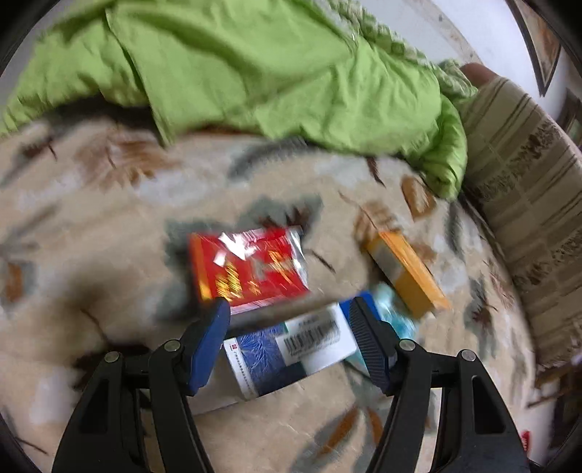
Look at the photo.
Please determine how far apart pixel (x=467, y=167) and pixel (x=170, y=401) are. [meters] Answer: about 0.722 m
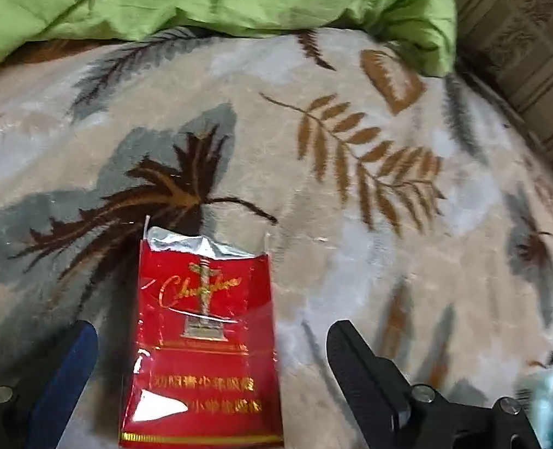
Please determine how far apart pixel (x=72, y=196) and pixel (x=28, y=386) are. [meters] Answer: about 0.107 m
